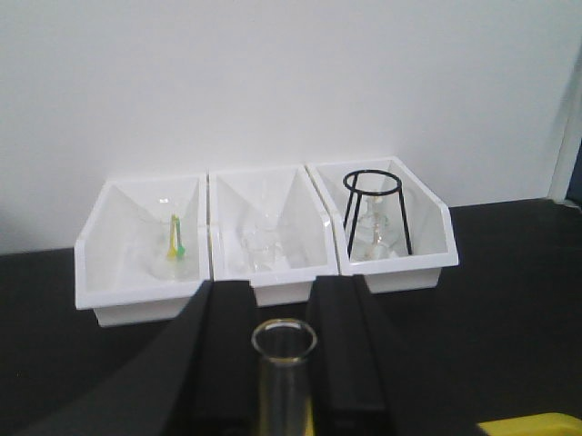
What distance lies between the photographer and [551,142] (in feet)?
2.620

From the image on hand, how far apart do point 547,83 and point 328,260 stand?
0.501 m

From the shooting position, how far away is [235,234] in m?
0.729

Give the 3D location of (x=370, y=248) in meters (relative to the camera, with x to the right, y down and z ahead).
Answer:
(0.131, 0.073, 0.662)

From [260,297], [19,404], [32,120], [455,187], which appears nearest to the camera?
[19,404]

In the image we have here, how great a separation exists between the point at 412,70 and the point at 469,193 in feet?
0.872

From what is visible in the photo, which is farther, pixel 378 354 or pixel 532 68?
pixel 532 68

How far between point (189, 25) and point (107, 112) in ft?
0.565

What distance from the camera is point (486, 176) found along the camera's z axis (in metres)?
0.812

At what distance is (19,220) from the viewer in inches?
27.80

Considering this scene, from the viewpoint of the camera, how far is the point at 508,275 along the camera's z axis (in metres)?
0.646

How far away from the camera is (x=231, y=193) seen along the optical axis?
0.728 meters

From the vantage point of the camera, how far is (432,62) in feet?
2.293

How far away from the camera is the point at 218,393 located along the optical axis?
0.078 m

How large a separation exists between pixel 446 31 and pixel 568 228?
0.386 meters

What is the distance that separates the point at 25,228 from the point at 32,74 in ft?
0.814

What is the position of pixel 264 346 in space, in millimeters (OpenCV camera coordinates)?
(-4, 30, 93)

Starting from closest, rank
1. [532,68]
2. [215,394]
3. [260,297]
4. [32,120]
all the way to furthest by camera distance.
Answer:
1. [215,394]
2. [260,297]
3. [32,120]
4. [532,68]

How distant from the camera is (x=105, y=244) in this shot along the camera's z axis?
1.982ft

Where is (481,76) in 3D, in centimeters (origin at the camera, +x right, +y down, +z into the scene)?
(31.9, -19.6, 72.3)

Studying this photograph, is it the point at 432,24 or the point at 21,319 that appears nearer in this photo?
the point at 21,319

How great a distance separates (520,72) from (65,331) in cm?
77.3

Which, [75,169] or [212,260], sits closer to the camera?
[212,260]
